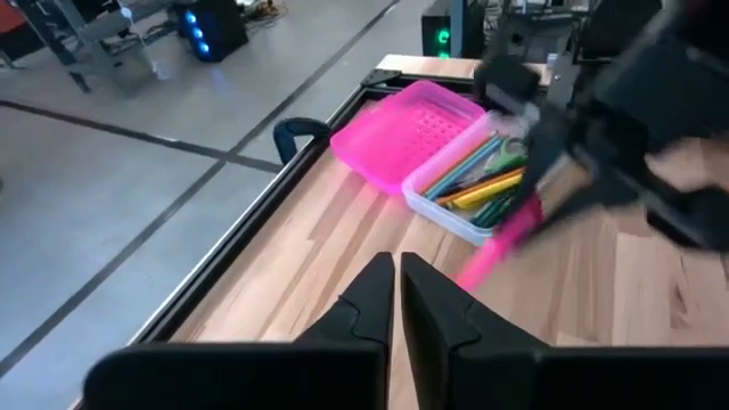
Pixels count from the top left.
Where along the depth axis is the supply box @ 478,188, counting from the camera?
45.6 centimeters

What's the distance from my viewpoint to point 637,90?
19.8 centimeters

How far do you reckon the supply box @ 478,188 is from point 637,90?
26.1 centimeters

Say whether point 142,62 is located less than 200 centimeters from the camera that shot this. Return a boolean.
False

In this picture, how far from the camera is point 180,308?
40.4 centimeters

